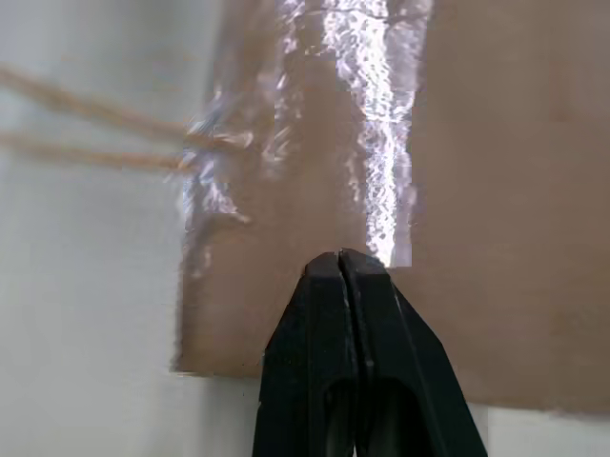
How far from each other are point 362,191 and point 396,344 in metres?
0.057

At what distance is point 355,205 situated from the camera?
0.360 ft

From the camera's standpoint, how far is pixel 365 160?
0.113 metres

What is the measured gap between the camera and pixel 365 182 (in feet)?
0.365

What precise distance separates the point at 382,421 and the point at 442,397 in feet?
0.036

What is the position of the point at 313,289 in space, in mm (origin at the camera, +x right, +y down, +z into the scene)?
(3, 12, 74)

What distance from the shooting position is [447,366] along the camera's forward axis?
2.43 inches

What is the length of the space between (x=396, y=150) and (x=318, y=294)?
61 millimetres

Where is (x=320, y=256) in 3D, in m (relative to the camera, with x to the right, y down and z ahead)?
(0.005, 0.007, 0.090)

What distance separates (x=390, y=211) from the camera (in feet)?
0.361

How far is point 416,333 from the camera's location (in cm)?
6.6

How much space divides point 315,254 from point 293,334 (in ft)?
0.136

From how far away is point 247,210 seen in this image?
0.360ft

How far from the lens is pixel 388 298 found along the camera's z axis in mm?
71

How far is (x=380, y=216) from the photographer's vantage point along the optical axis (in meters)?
0.110

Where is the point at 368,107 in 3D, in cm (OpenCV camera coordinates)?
(2.1, -3.8, 11.8)
